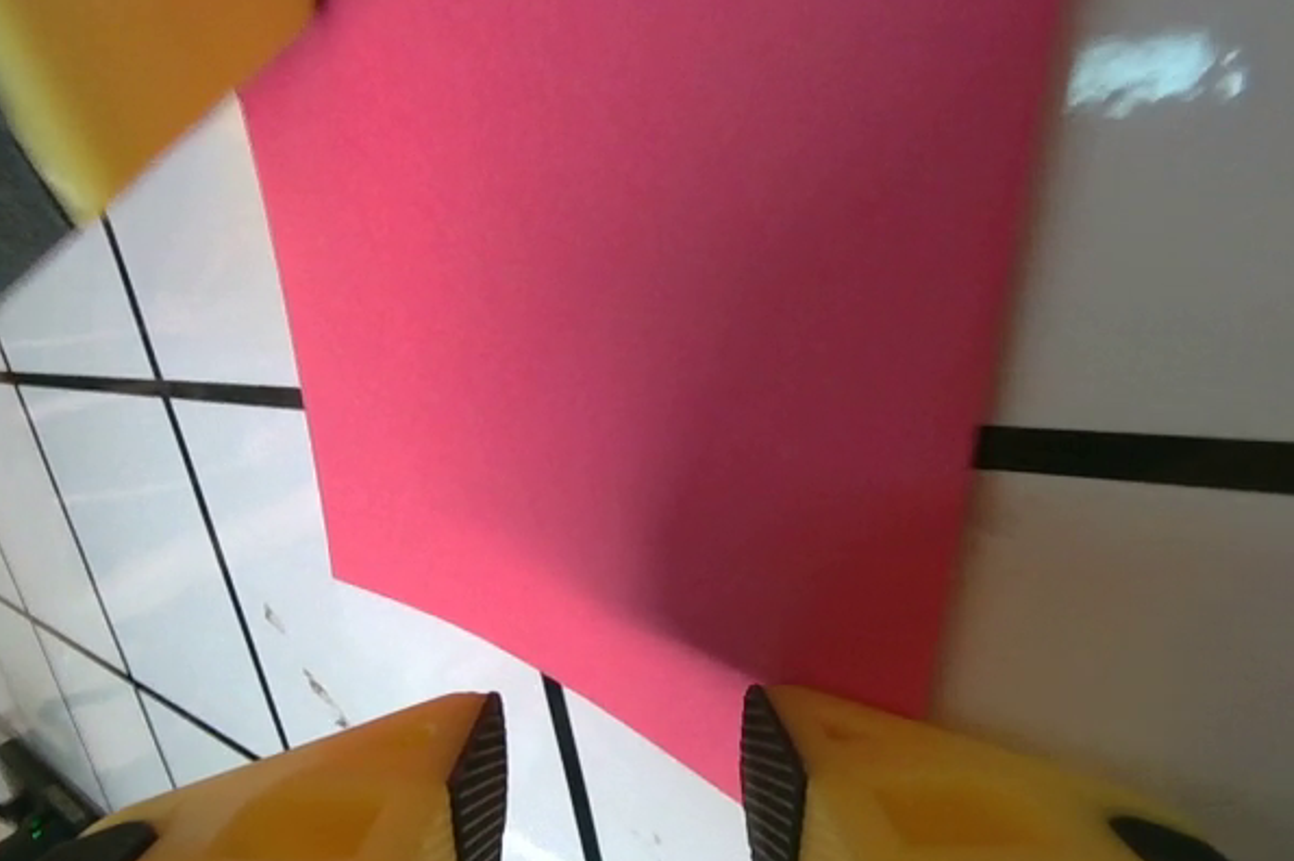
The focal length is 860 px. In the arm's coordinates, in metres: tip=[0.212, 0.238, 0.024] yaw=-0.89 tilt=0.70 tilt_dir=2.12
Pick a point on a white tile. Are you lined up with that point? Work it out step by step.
White tile: pixel (112, 444)
Where the gripper would land if it went straight down: (695, 671)
Offset right in the picture ≈ -0.169 m
Offset up in the picture ≈ -0.013 m (measured in the arm's xy plane; from this camera angle, the point appears above the landing spot)
Picture right, in the arm's axes = (cos(yaw), sin(yaw)) = (cos(-0.89), sin(-0.89)) = (0.629, -0.777)
Picture up, in the arm's axes = (-sin(yaw), cos(yaw)) = (0.777, 0.629)
Move = offset right × picture right + offset up × picture up = -0.169 × (0.629, -0.777) + (-0.013) × (0.777, 0.629) = (-0.116, 0.123) m
Target = tip + move = (0.212, 0.238) + (-0.116, 0.123) = (0.096, 0.361) m
Distance to move = √((-0.116)² + 0.123²) = 0.169 m
Lined up (within 0.02 m)? 0.169 ≥ 0.02, so no
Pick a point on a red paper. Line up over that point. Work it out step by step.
Red paper: pixel (642, 172)
Where the gripper would land if it went straight down: (695, 671)
Offset right in the picture ≈ -0.006 m
Offset up in the picture ≈ 0.058 m
Picture right, in the arm's axes = (cos(yaw), sin(yaw)) = (cos(-0.89), sin(-0.89)) = (0.629, -0.777)
Picture up, in the arm's axes = (-sin(yaw), cos(yaw)) = (0.777, 0.629)
Move = offset right × picture right + offset up × picture up = -0.006 × (0.629, -0.777) + 0.058 × (0.777, 0.629) = (0.041, 0.041) m
Target = tip + move = (0.212, 0.238) + (0.041, 0.041) = (0.253, 0.279) m
Distance to move = √(0.041² + 0.041²) = 0.058 m
Lined up already (within 0.02 m)? 0.058 ≥ 0.02, so no
